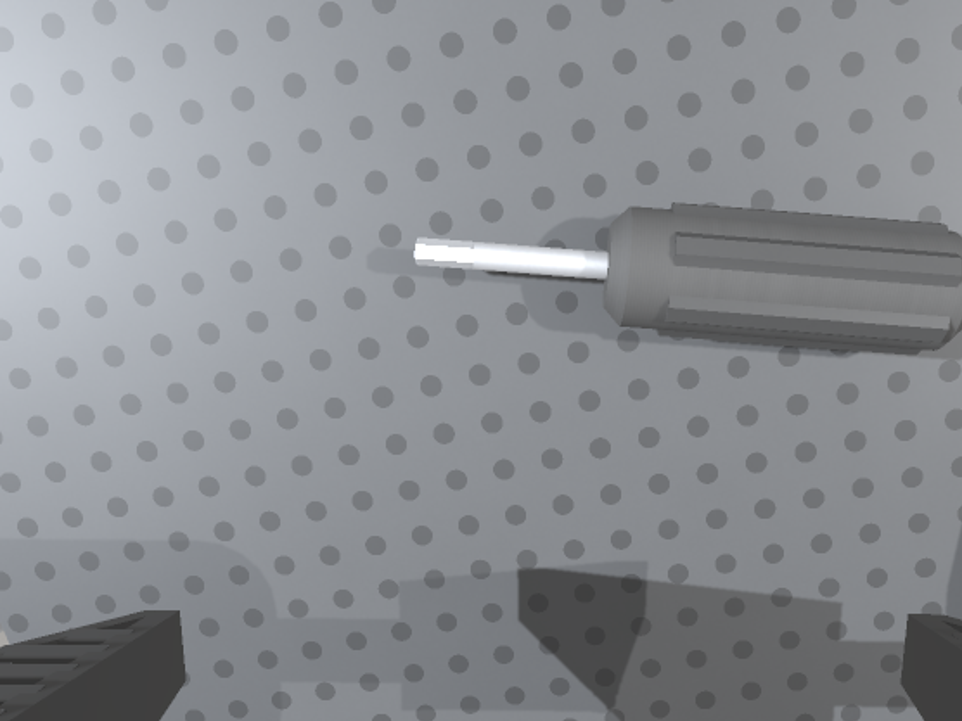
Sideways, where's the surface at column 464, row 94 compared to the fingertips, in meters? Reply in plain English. To be in line with the surface at column 464, row 94, the fingertips should slide 0.014 m to the left.
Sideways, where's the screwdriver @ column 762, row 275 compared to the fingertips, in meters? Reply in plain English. To be in line with the screwdriver @ column 762, row 275, the fingertips should slide 0.035 m to the right.
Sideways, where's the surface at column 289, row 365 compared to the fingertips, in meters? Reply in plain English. To be in line with the surface at column 289, row 365, the fingertips should slide 0.049 m to the left.
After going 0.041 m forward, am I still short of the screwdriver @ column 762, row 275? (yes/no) no
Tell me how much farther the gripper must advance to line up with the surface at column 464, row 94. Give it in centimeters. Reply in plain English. Ignoring sideways offset, the surface at column 464, row 94 is ahead of the fingertips along the approach axis by 4.6 cm.
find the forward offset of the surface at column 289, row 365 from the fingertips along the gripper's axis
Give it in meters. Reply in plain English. Projected onto the approach axis, the distance from the fingertips to the surface at column 289, row 365 comes to 0.047 m.
